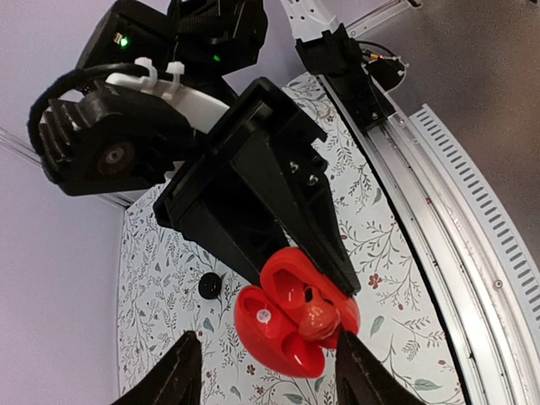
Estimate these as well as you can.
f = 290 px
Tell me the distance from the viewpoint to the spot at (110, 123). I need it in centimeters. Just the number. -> 7.3
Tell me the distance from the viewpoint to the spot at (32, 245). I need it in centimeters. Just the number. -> 56.7
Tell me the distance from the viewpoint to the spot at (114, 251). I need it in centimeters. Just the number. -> 79.2
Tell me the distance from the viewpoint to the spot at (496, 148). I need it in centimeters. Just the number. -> 30.1
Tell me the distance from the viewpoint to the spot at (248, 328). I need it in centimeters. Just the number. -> 10.2
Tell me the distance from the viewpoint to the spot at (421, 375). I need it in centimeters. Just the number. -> 25.5
